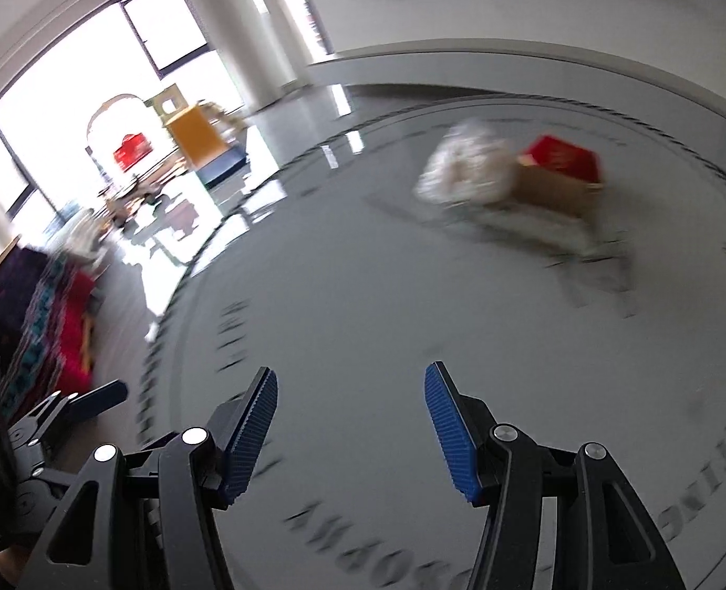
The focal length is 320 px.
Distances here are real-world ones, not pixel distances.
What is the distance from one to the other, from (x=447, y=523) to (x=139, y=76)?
3.708 meters

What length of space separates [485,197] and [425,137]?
233 millimetres

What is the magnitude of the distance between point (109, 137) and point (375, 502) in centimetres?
320.7

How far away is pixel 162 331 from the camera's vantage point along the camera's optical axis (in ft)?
1.045

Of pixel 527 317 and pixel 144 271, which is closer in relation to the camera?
pixel 527 317

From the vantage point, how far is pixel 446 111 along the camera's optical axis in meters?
0.459

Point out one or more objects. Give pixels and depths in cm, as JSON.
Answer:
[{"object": "bag", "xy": [464, 171], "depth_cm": 23.3}]

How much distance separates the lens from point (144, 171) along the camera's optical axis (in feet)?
7.303

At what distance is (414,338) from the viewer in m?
0.221

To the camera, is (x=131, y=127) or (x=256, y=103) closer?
(x=131, y=127)

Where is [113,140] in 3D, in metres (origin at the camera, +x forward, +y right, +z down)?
(1.961, -2.183, -1.364)

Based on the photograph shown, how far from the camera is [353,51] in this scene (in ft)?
5.872

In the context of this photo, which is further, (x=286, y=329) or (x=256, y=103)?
(x=256, y=103)

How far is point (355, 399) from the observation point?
0.204m

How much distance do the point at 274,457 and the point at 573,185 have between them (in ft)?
0.980

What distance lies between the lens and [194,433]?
0.232 ft

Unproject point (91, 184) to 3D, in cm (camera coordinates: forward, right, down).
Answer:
(206.9, -251.0, -103.2)

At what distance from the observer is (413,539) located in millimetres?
136
